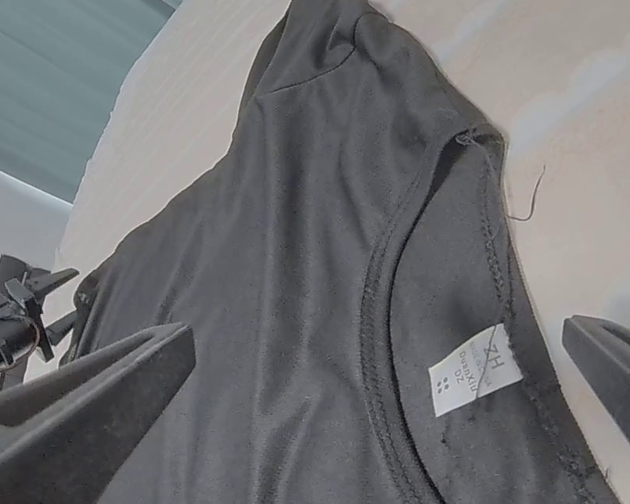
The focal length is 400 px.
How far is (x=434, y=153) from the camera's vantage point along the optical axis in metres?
0.16

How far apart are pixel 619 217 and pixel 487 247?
0.156ft

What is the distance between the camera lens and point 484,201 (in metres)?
0.15

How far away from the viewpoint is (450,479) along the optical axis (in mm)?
135

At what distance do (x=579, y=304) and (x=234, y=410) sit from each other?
182mm

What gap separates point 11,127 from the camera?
6.015ft

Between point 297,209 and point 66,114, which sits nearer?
point 297,209

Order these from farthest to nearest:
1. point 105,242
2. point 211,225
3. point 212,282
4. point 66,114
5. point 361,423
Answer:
1. point 66,114
2. point 105,242
3. point 211,225
4. point 212,282
5. point 361,423

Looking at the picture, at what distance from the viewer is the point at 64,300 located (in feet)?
2.38

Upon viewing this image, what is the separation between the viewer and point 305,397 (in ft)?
0.63

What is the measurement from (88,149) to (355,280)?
2288 millimetres

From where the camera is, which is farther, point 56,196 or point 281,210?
point 56,196

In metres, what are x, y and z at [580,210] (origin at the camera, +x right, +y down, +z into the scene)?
(0.089, -0.009, 0.121)

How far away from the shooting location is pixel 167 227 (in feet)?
1.28

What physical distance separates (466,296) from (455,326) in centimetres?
1.2

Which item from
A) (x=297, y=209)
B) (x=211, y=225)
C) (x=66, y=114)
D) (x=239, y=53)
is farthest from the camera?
(x=66, y=114)

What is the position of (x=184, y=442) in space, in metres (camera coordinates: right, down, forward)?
(-0.083, 0.123, 0.258)

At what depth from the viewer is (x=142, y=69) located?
1082 millimetres

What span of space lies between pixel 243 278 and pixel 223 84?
27.3 centimetres

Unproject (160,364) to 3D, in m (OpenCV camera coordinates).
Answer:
(-0.033, 0.025, 0.089)

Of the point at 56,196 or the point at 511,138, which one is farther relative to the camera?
the point at 56,196

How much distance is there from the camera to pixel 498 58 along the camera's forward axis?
0.520 feet

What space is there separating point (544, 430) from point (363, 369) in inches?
2.85
